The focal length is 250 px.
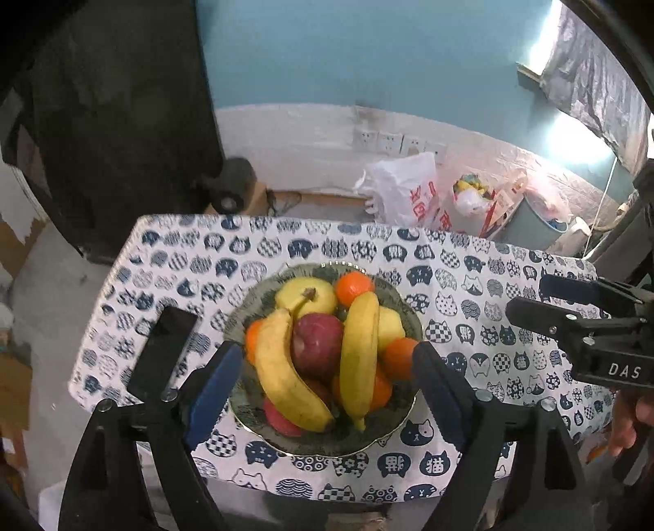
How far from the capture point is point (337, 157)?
840mm

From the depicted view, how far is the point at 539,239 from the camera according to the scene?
68.4 centimetres

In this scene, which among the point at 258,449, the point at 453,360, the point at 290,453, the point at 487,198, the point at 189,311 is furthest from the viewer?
the point at 487,198

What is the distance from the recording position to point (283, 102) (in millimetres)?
677

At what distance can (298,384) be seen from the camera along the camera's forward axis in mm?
199

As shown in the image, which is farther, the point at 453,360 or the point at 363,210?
the point at 363,210

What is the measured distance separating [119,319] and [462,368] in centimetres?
53.3

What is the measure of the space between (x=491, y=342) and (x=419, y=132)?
2.331 feet

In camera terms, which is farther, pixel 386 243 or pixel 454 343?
pixel 386 243

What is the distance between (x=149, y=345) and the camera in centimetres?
29.9

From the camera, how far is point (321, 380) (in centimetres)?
24.8

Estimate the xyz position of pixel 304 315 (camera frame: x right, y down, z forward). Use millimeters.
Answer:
(-22, 43, 266)

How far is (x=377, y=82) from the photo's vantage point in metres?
0.59

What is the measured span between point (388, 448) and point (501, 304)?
0.30m

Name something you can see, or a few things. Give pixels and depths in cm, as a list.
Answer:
- red apple [316,343]: 23.9 cm
- dark phone [163,351]: 29.8 cm
- cat-print tablecloth [449,261]: 38.0 cm
- fruit bowl [347,440]: 22.6 cm

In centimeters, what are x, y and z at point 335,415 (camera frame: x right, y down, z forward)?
(1.2, 15.7, 25.2)

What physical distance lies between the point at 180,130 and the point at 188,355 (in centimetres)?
64.4

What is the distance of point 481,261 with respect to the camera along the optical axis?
388 millimetres
